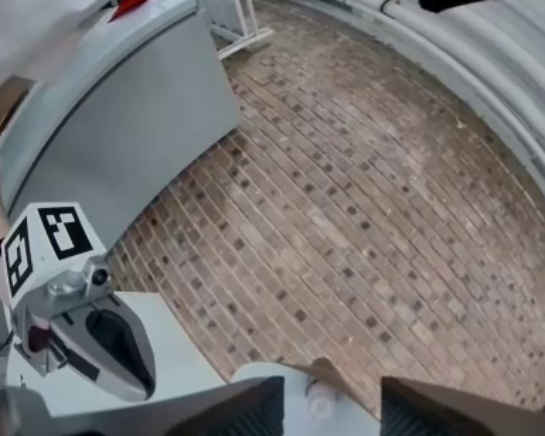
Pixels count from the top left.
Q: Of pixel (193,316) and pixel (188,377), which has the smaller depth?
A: pixel (188,377)
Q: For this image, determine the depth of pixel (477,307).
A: 550 millimeters
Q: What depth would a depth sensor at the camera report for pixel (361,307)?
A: 674 millimeters
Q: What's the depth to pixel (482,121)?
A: 816 millimeters
